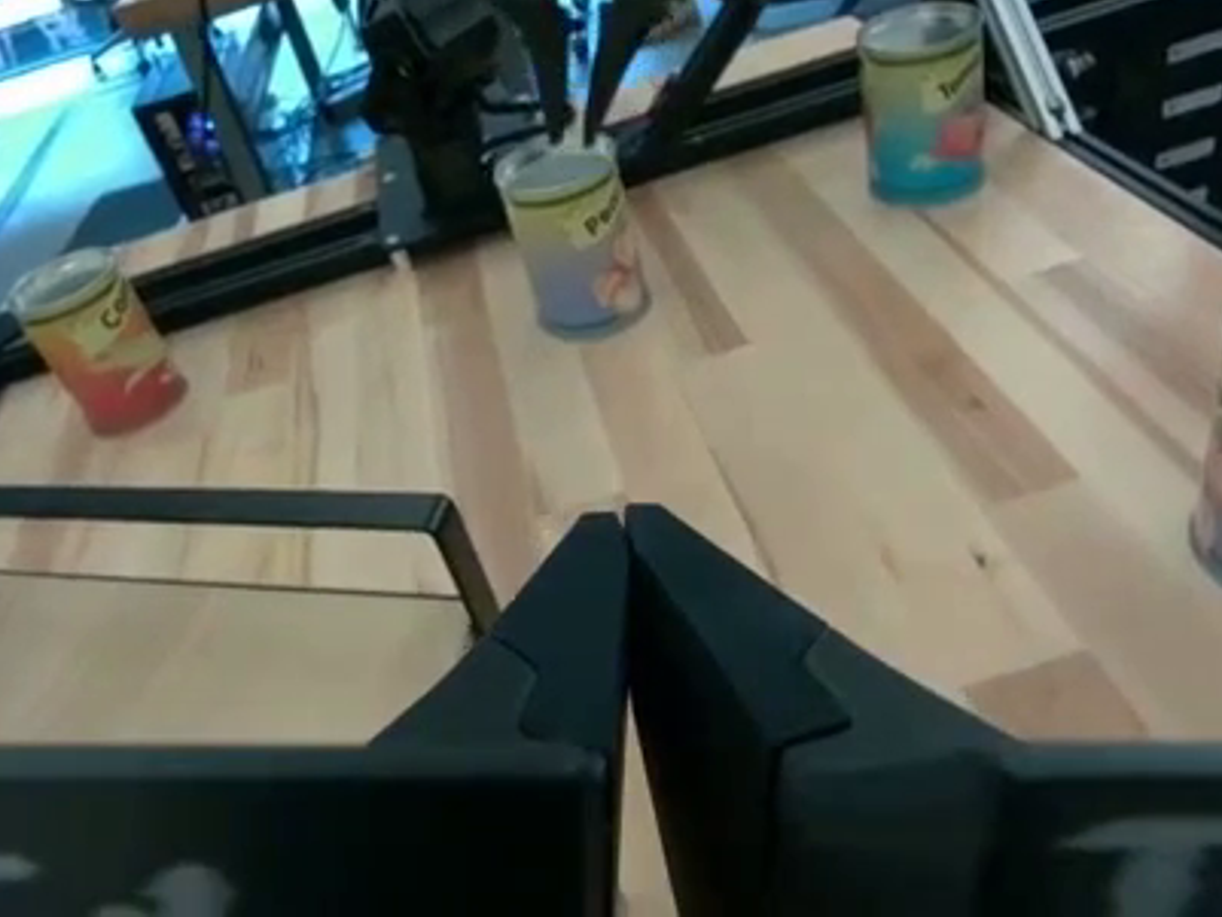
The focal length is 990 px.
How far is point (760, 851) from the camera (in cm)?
6.2
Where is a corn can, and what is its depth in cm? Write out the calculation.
Pixel: (77, 306)
Opposite edges: (50, 263), (146, 423)
Size in pixels = √((146 - 50)² + (423 - 263)²) = 187 px
Real size ≈ 11.2 cm
Depth = focal length × real size / size in pixels = 990 × 11.2 / 187 = 59.3 cm
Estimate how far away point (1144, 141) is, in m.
0.744
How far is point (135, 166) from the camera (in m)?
3.680
